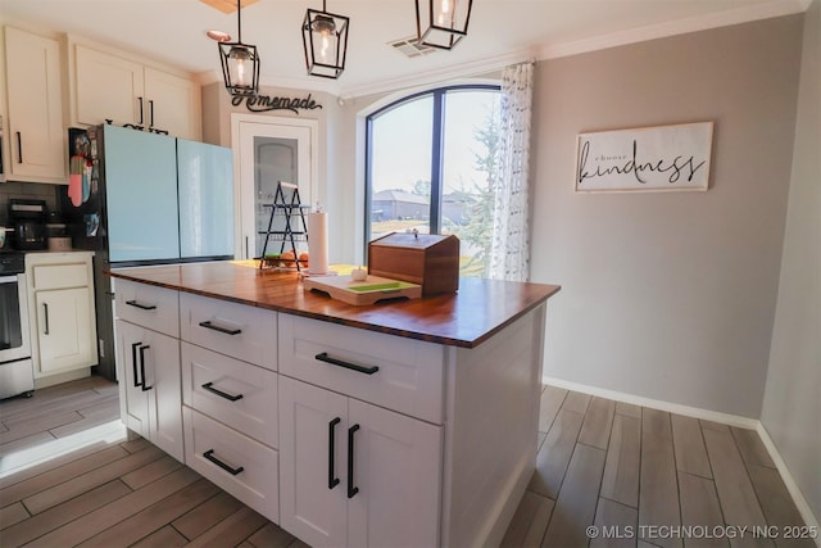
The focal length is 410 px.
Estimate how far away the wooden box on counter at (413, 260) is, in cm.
153.0
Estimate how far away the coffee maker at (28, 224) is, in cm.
287.1
